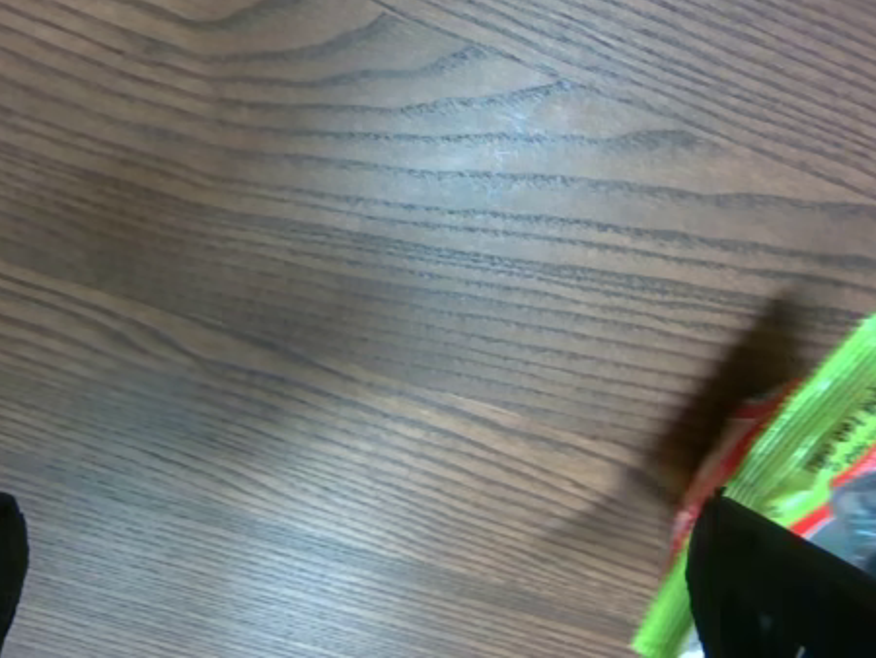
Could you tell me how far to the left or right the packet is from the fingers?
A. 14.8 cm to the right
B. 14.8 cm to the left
A
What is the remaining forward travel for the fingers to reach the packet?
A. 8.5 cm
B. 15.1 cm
A
